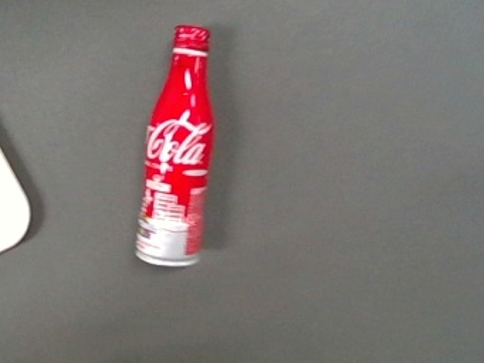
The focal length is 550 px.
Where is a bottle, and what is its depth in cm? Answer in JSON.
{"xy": [182, 126], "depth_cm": 41.2}
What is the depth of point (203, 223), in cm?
47.8
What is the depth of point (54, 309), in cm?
50.0
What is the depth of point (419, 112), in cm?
45.3
